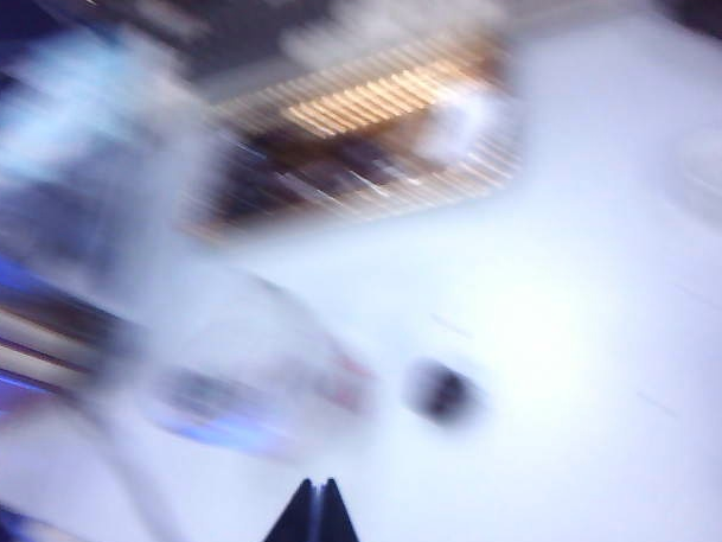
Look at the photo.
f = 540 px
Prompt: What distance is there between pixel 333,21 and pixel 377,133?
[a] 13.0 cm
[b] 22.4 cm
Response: [a]

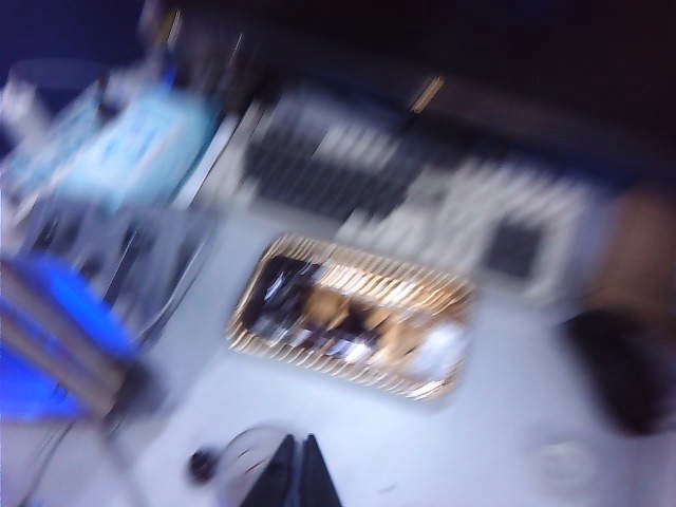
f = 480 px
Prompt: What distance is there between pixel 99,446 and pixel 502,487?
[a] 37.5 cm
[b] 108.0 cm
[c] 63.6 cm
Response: [a]

